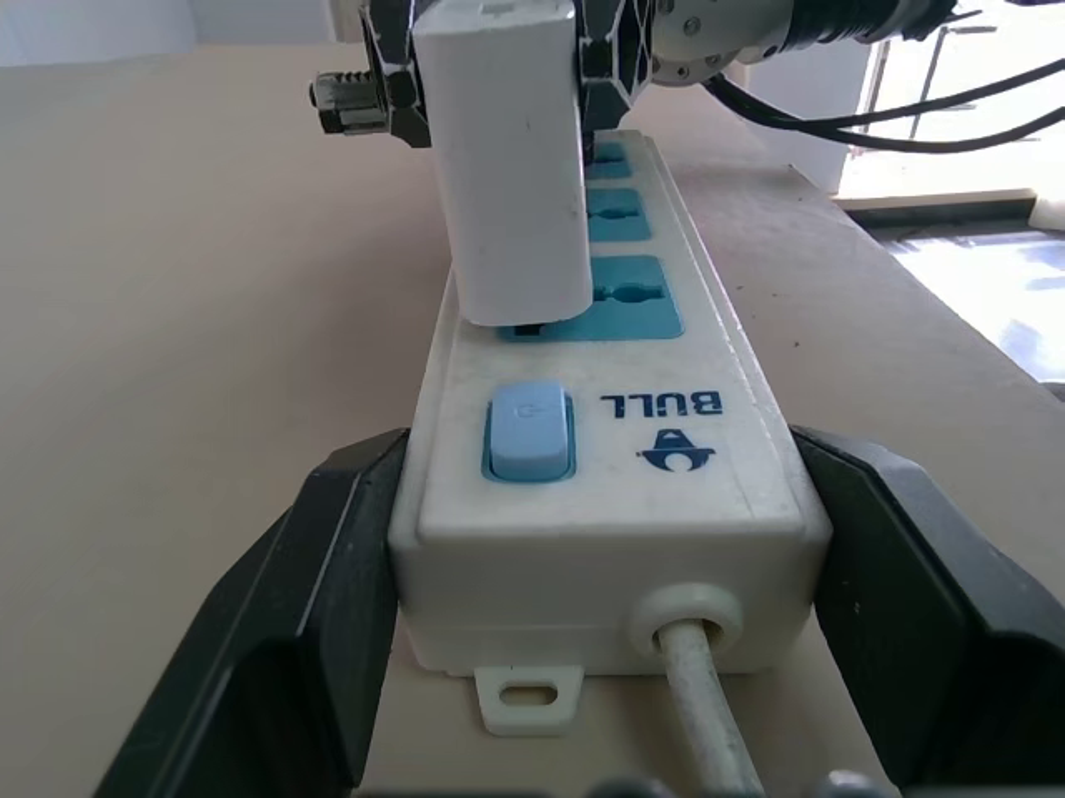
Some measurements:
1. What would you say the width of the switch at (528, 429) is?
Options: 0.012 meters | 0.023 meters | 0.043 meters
0.012 meters
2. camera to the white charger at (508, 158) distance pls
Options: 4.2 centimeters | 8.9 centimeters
8.9 centimeters
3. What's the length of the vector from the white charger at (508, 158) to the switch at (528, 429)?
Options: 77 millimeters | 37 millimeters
37 millimeters
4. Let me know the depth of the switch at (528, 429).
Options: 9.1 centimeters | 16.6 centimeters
9.1 centimeters
